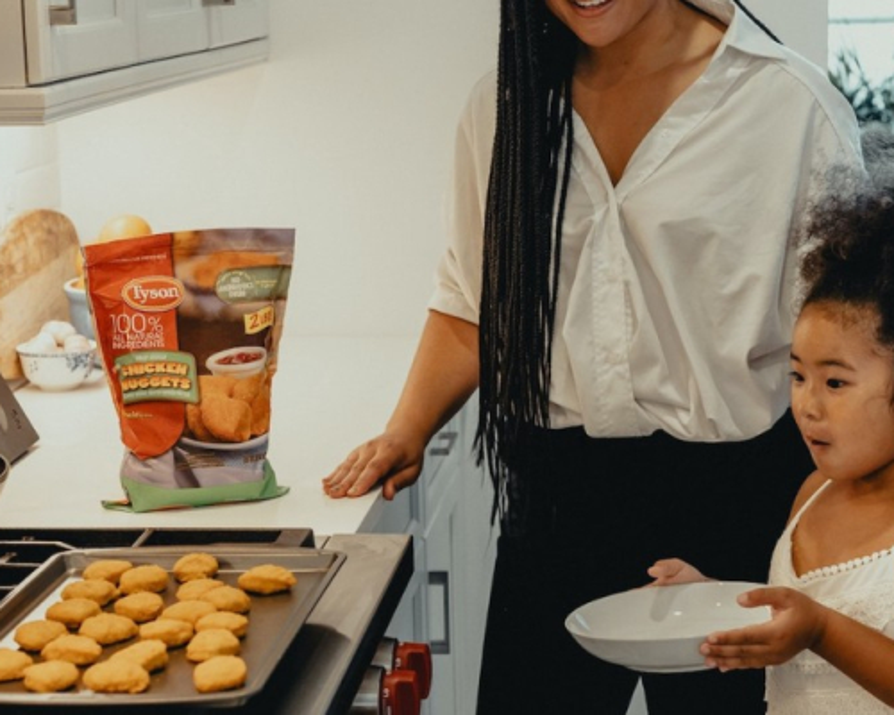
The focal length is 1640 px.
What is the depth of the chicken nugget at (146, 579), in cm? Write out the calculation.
Edges: (118, 581), (169, 578)
True span ≈ 4.3 cm
Apparent span = √((169 - 118)² + (581 - 578)²) = 51 px
Distance = focal length × true span / apparent span = 1640 × 4.3 / 51 = 138.3 cm
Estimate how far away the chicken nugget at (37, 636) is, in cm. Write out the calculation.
Edges: (14, 632), (67, 632)
True span ≈ 4.2 cm
Apparent span = 67 - 14 = 53 px
Distance = focal length × true span / apparent span = 1640 × 4.2 / 53 = 130.0 cm
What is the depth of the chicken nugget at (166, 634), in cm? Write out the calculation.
Edges: (139, 627), (192, 636)
True span ≈ 4.2 cm
Apparent span = √((192 - 139)² + (636 - 627)²) = 54 px
Distance = focal length × true span / apparent span = 1640 × 4.2 / 54 = 127.6 cm
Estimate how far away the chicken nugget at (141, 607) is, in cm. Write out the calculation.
Edges: (114, 613), (163, 599)
True span ≈ 4.2 cm
Apparent span = √((163 - 114)² + (613 - 599)²) = 51 px
Distance = focal length × true span / apparent span = 1640 × 4.2 / 51 = 135.1 cm
